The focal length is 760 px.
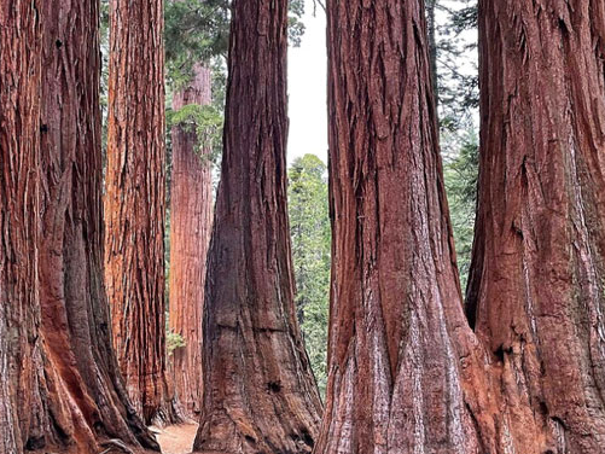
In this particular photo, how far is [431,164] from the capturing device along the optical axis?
489 centimetres

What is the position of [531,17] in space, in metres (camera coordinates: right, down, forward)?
(1.42, -1.30, 4.74)

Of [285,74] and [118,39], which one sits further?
[118,39]

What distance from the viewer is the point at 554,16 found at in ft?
15.4

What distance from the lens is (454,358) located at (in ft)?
14.7

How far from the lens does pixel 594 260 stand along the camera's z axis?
4.45 meters

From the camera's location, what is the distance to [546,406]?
4.27m

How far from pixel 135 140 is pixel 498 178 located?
6468mm

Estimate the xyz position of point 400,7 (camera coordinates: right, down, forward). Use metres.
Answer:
(0.65, -1.45, 5.00)

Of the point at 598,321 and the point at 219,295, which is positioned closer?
the point at 598,321

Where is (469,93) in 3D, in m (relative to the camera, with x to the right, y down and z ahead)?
(2.98, -2.40, 13.67)

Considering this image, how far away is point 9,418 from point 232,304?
2.55 m

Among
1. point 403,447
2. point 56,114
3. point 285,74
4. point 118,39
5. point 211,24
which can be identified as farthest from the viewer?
point 211,24

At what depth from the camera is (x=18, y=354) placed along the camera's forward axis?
550 centimetres

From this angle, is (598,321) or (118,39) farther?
(118,39)

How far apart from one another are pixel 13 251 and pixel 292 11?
13.1 m

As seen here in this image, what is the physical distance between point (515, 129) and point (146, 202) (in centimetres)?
645

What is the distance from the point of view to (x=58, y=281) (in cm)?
652

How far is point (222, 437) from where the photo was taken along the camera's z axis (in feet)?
23.2

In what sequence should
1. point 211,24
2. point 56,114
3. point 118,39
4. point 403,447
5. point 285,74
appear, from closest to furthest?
point 403,447
point 56,114
point 285,74
point 118,39
point 211,24

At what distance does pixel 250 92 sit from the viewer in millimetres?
7748

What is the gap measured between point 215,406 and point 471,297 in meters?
3.19

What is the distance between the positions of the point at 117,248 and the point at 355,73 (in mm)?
5821
